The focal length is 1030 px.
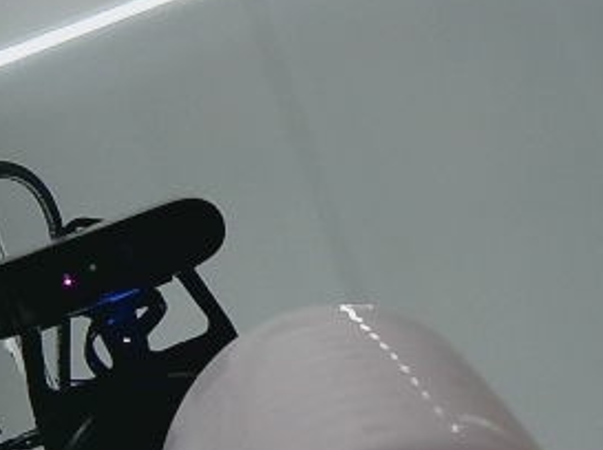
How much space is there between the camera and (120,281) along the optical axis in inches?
12.28

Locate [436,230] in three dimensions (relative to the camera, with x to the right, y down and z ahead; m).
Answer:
(0.315, 0.013, 2.399)

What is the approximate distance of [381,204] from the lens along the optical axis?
240.4 cm

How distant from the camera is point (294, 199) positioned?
2.42 meters

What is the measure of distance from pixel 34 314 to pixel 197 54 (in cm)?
216.3

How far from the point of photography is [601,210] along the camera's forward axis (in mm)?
2375

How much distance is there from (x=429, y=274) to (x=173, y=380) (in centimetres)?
213.3

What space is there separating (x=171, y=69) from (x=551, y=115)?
88.9 cm

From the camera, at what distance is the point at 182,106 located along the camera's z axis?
2421 millimetres

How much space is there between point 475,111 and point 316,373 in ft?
7.48

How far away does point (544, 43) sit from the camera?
2.37m

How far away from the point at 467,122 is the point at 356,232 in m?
0.36

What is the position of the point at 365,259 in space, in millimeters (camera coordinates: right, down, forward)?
(151, 81, 2411)

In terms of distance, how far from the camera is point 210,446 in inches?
6.36

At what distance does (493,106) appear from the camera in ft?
7.81

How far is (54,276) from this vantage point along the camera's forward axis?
1.001 ft

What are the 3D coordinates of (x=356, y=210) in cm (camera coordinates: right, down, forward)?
(12.9, -3.3, 240.8)
